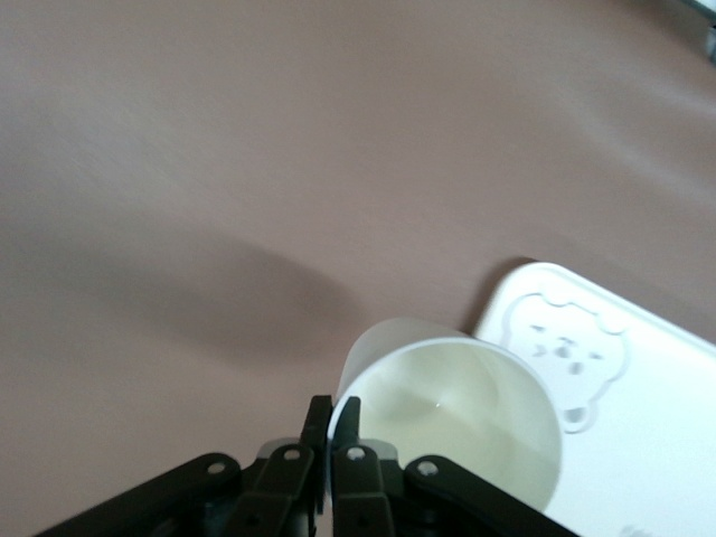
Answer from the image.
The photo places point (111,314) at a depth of 268 mm.
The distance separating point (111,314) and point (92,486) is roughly 112 mm.
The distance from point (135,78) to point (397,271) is 199 mm.
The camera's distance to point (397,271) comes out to 287 mm.
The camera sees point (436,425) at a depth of 214 mm.
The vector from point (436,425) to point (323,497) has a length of 95 mm.
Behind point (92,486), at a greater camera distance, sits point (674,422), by 44 mm.
